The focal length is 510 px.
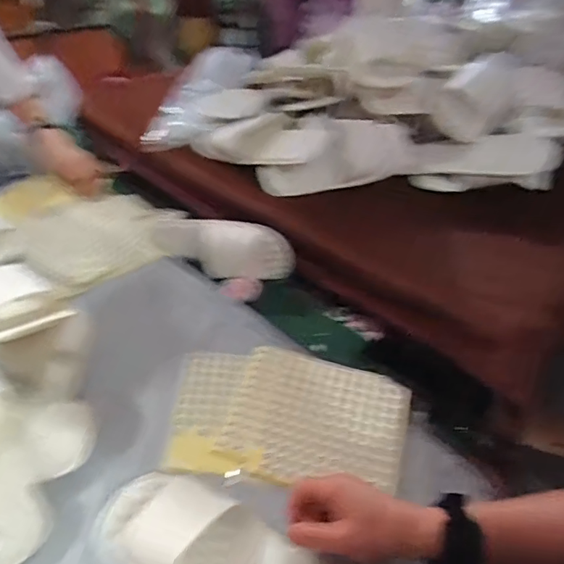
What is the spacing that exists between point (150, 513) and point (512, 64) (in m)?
0.926

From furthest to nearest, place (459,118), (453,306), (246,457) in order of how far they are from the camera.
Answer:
1. (459,118)
2. (453,306)
3. (246,457)

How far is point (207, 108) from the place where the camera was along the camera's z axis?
3.568 ft

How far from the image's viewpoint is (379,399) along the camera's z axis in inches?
24.20

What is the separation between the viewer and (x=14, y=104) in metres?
1.075

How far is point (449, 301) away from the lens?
63.0cm

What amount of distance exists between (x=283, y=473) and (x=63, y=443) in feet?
0.762

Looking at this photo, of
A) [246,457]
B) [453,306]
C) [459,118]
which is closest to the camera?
[246,457]

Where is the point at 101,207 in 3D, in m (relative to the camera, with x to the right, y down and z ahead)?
(-0.327, -0.134, 0.916)

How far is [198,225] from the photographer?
0.755 meters

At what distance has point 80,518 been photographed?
1.611ft

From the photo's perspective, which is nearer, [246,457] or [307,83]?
[246,457]

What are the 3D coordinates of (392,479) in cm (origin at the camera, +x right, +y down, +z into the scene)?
(11.9, 21.3, 54.7)

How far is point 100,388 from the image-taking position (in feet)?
2.112

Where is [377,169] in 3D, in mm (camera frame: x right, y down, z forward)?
(158, -186, 839)

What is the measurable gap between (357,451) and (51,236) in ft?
2.063

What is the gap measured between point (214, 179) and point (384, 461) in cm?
52.8

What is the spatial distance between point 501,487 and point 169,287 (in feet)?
1.699

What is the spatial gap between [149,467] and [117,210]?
0.525 m

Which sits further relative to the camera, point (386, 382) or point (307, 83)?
point (307, 83)

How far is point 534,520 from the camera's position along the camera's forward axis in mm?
442

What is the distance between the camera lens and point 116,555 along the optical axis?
0.474m

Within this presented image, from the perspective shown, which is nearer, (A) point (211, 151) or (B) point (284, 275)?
(B) point (284, 275)
